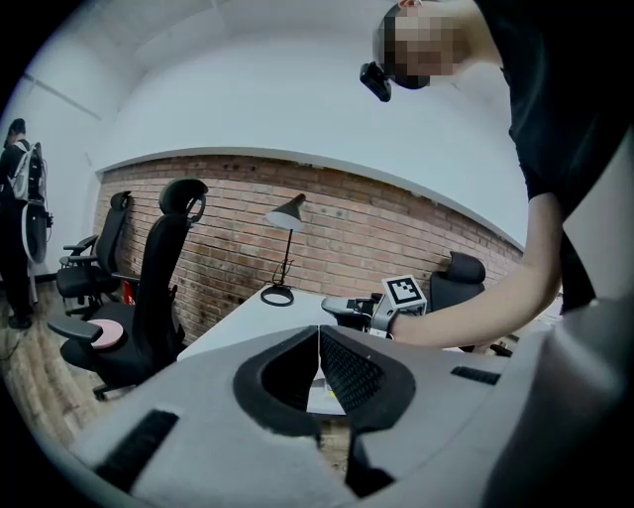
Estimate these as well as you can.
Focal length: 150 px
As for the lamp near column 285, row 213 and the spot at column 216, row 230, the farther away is the spot at column 216, row 230.
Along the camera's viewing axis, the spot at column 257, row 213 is 77.4 cm out.
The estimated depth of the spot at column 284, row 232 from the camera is 78.0 cm.
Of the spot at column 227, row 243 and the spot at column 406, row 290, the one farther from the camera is the spot at column 227, row 243.
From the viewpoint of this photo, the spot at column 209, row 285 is 77.2 cm away.
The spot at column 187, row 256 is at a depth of 76.3 cm.
